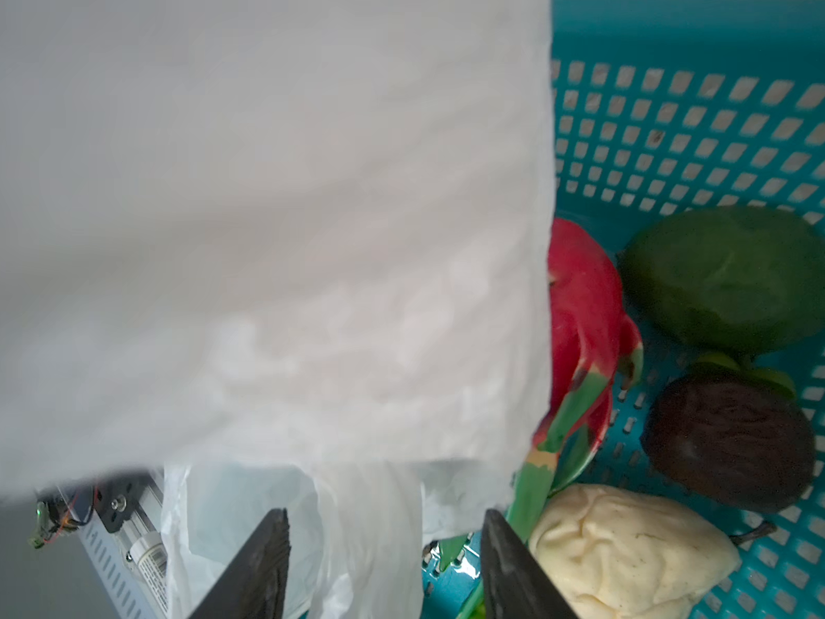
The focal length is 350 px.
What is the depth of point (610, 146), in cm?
18.7
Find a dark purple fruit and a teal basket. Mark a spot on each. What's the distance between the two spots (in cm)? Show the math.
Dark purple fruit: pixel (728, 438), depth ≈ 15.1 cm
Teal basket: pixel (721, 100), depth ≈ 14.5 cm
Offset across the image ≈ 13.3 cm
Depth offset = 15.1 - 14.5 = 0.6 cm
Distance = sqrt(offset across the image^2 + depth offset^2) = sqrt(13.3^2 + 0.6^2) = 13.3 cm
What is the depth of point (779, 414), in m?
0.149
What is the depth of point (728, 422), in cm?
15.4
